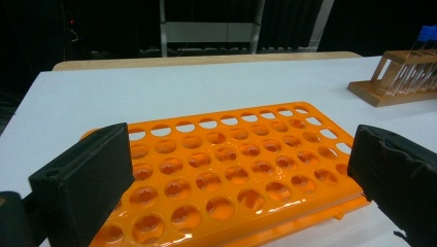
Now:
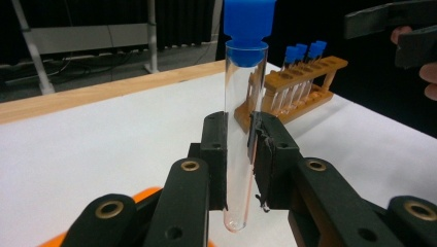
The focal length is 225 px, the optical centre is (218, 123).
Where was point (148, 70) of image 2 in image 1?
hidden
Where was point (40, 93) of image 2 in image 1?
hidden
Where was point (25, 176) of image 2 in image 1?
[204, 93]
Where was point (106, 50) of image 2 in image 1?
[212, 45]
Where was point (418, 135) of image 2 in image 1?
out of view
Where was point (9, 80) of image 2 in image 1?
hidden
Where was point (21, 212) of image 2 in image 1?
[207, 108]
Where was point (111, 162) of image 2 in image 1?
[255, 97]
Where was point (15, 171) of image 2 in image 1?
[198, 89]
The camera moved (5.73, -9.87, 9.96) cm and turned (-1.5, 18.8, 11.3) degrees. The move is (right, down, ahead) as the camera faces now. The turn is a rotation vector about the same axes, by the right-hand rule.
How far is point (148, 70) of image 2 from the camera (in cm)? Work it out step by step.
In image 1: hidden, so can't triangulate
Depth: about 188.8 cm
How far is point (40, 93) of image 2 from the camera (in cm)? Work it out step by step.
In image 1: hidden, so can't triangulate
Depth: about 145.5 cm
